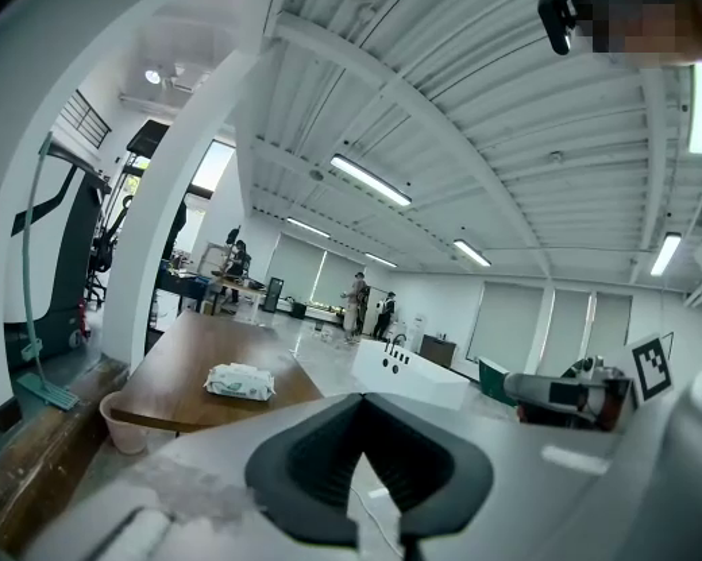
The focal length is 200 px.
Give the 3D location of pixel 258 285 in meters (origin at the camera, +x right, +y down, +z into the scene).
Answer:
(-1.803, 0.084, 3.795)

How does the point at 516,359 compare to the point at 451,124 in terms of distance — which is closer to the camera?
the point at 451,124

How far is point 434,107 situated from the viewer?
141.1cm

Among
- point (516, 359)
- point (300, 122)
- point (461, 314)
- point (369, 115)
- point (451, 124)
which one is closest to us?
point (451, 124)

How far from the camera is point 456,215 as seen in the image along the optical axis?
3.059 meters

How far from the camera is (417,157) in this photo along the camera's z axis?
218.2 centimetres

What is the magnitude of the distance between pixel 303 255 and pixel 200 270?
3.149 meters

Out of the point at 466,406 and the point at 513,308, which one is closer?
the point at 466,406

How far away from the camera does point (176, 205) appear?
1083 millimetres

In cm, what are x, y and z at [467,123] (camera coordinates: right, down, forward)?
(108.0, -149.1, 149.4)

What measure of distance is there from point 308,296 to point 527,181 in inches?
212.59

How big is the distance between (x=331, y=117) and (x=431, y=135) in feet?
3.684

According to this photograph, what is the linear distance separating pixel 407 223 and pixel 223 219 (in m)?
5.319

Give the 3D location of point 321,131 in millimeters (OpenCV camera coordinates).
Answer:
(-367, -1871, 2241)

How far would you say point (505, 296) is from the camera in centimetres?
411.6

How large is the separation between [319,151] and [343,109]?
889 millimetres

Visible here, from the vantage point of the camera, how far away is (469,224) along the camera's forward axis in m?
3.188

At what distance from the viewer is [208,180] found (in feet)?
18.217

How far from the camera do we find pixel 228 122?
15.808ft

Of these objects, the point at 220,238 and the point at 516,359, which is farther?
the point at 220,238

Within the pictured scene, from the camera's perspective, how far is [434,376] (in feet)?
6.493

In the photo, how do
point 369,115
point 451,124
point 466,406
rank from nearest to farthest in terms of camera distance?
point 451,124 < point 369,115 < point 466,406

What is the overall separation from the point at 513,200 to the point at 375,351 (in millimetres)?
2734
